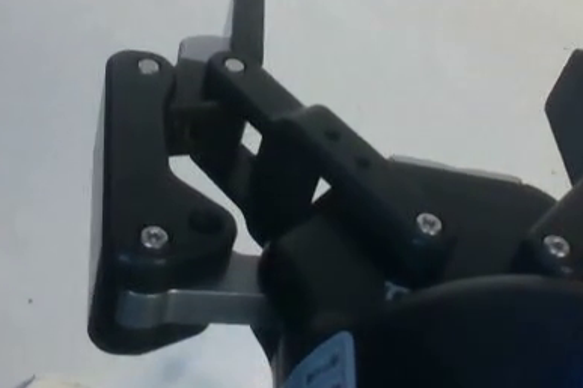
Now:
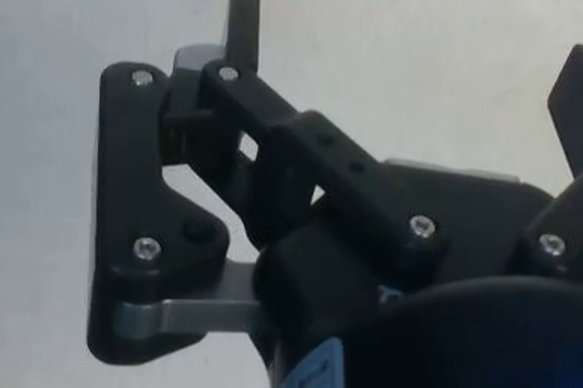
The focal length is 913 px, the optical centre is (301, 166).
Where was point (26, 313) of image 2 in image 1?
[14, 153]
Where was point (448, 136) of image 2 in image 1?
out of view
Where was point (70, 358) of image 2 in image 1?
[56, 194]
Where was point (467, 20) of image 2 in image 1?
out of view
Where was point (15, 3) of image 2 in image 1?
out of view
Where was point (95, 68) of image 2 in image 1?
out of view
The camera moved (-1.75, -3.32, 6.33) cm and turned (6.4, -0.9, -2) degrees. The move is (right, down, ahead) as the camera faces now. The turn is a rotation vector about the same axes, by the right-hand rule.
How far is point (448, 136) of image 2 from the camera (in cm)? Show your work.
Match in image 1: out of view, so can't triangulate
Estimated depth: about 48.4 cm
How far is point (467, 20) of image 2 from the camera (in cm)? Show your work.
Match in image 1: out of view, so can't triangulate
Estimated depth: about 44.7 cm
